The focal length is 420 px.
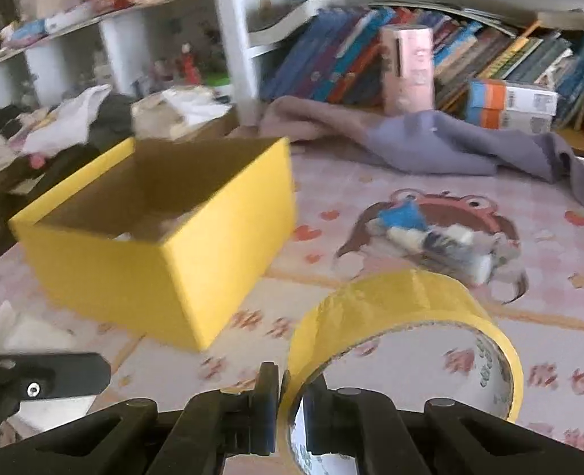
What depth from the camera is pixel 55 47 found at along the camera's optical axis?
111.8 cm

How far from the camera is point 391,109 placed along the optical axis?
673 millimetres

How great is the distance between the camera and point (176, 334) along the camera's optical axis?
0.363m

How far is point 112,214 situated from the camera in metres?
0.531

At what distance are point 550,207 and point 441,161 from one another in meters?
0.171

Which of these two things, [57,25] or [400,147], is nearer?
[400,147]

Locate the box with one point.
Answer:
(164, 239)

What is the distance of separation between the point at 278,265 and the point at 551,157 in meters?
0.436

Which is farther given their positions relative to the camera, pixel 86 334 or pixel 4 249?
pixel 4 249

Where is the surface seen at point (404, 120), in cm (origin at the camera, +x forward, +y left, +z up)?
(59.7, -16.5, 17.3)

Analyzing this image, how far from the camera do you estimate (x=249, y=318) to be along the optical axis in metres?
0.396

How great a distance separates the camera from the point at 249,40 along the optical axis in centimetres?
73.2

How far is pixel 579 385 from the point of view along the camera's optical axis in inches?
10.93

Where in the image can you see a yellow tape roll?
(404,330)

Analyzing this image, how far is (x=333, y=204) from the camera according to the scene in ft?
1.817

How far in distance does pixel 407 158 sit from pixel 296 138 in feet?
0.602

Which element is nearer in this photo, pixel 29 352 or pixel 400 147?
pixel 29 352

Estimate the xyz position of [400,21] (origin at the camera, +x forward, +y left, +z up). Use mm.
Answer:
(653, -187, 376)

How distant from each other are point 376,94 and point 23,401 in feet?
2.424
